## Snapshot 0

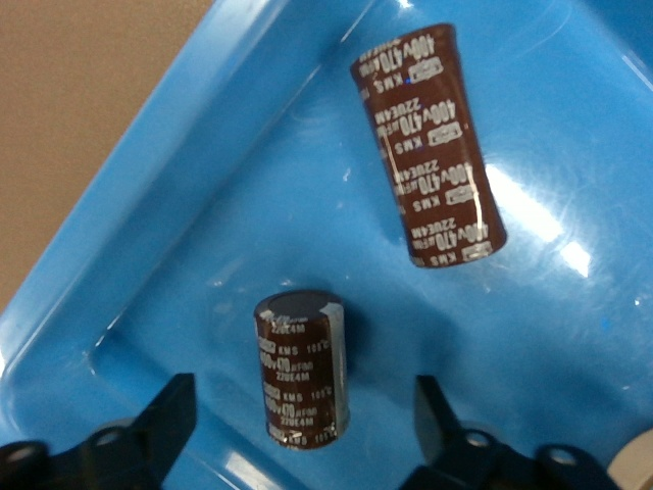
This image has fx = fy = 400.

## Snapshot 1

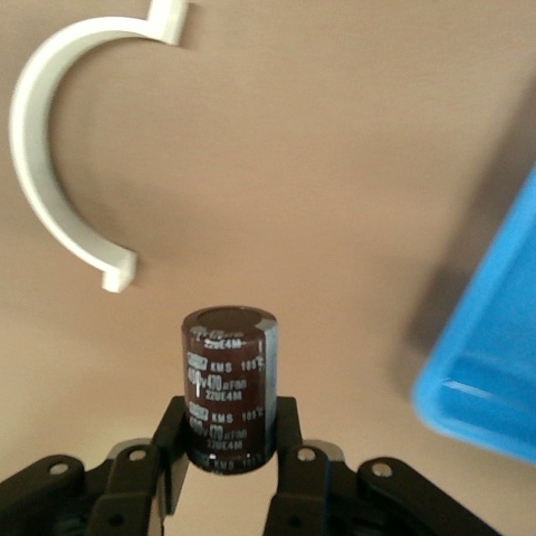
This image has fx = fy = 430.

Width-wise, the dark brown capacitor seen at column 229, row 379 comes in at 28 mm.
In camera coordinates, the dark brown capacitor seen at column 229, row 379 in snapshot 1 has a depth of 122 mm.
